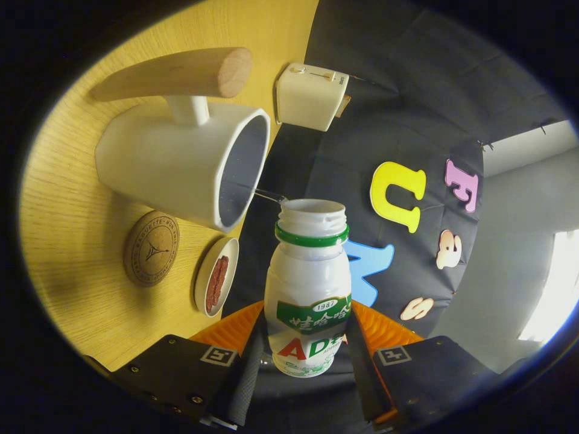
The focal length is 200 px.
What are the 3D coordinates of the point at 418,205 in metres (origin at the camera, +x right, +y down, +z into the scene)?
(0.625, -0.073, 0.820)

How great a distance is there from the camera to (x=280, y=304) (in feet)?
0.33

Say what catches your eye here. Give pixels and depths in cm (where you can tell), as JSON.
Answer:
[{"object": "wooden table", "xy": [75, 242]}, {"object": "bright window", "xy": [557, 283]}, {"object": "cream boxy appliance", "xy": [310, 97], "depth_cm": 38.2}, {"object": "small white dish", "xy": [216, 276]}, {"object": "round cork coaster", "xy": [151, 249], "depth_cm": 15.4}, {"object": "small white bottle", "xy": [309, 289], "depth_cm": 9.3}]

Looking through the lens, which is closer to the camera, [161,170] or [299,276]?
[161,170]

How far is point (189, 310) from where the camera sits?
28.5 centimetres

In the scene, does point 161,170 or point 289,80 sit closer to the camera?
point 161,170

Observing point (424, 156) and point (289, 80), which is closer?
point (289, 80)

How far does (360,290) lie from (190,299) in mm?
731

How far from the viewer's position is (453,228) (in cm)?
83.7

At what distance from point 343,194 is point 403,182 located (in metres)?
0.33

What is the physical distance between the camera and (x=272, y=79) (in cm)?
33.8

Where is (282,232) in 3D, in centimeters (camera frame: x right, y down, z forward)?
(-0.4, 0.9, 9.9)

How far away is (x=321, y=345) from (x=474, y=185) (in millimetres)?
1460

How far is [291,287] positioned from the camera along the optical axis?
0.10 metres

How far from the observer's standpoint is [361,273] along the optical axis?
786 mm

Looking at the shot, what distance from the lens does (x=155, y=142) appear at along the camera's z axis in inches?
2.63

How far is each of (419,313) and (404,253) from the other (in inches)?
18.10

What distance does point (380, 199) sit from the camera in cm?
80.3
